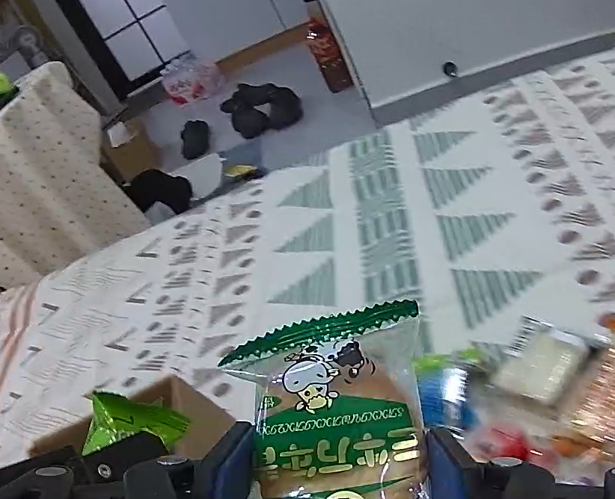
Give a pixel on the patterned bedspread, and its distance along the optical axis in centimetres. (551, 197), 45.7 cm
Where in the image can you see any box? (206, 408)
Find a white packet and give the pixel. (543, 363)
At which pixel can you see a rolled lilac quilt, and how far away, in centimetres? Not visible.
